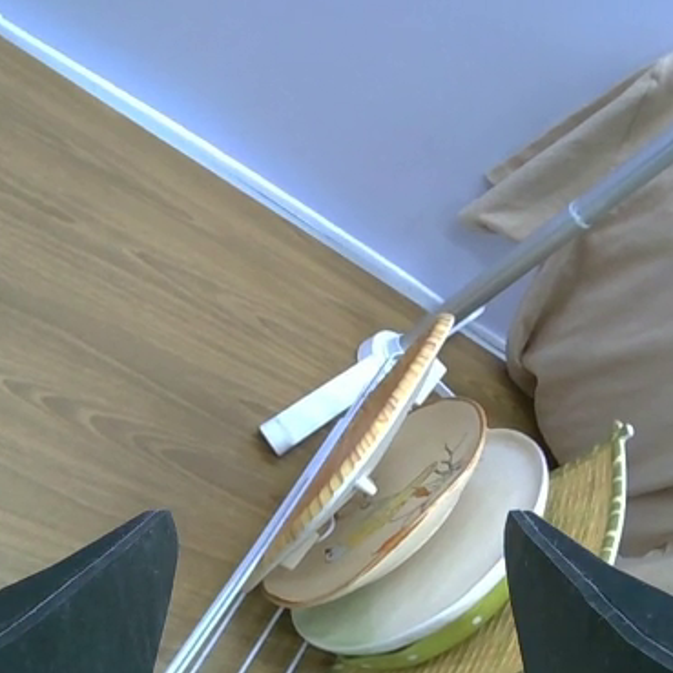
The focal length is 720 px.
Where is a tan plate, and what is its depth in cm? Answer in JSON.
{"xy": [422, 476], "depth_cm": 50.3}
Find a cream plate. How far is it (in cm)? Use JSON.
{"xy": [458, 568], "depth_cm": 43.5}
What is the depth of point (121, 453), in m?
0.527
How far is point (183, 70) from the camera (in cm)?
66.2
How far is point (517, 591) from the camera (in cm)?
14.2
